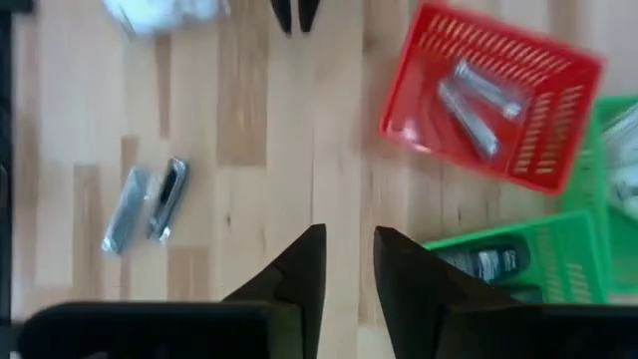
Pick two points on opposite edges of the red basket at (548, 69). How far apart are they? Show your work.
True span ≈ 15.2 cm
Opposite edges: (399, 66), (584, 128)
Apparent span = √((584 - 399)² + (128 - 66)²) = 195 px
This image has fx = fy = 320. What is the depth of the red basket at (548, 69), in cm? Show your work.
Distance = focal length · true span / apparent span = 320 · 15.2 / 195 = 24.9 cm
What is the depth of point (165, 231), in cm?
29.4
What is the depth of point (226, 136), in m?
0.297
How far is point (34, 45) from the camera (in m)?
0.292
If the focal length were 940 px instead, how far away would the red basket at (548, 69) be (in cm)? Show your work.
Distance = focal length · true span / apparent span = 940 · 15.2 / 195 = 73.3 cm
